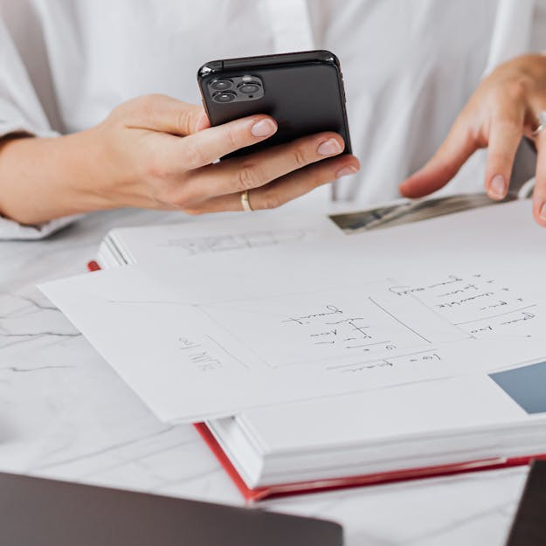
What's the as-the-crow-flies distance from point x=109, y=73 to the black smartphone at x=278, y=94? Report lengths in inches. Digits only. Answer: 12.9
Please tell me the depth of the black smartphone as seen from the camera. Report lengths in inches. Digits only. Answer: 29.6
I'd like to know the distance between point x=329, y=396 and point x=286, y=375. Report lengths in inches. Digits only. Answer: 1.0
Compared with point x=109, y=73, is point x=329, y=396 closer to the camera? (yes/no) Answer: yes
